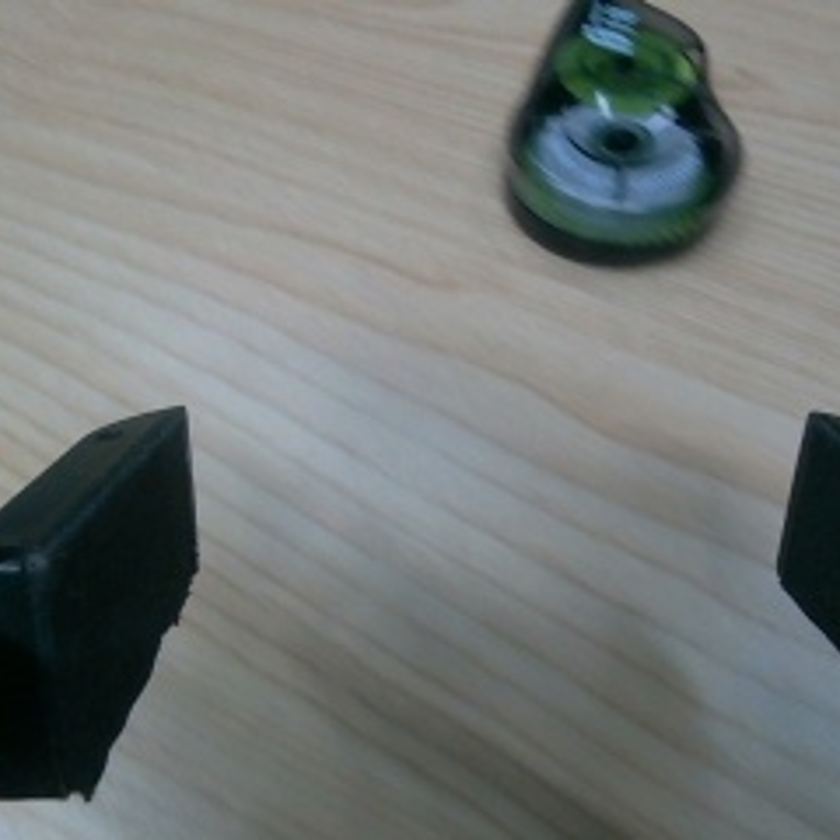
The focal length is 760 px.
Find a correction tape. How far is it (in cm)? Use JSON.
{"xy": [628, 148], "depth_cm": 15.7}
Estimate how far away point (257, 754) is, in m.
0.113
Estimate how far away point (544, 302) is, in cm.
15.5
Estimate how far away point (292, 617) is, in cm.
12.4
